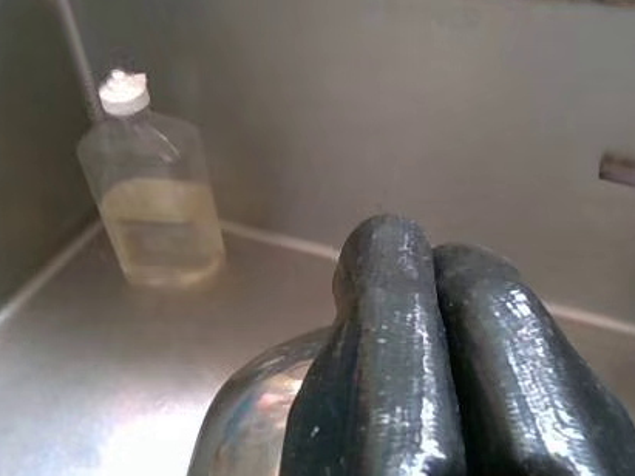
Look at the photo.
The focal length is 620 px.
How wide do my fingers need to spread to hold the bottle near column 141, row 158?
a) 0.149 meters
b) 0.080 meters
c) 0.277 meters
b
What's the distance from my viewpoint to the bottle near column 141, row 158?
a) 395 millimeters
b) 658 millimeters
a
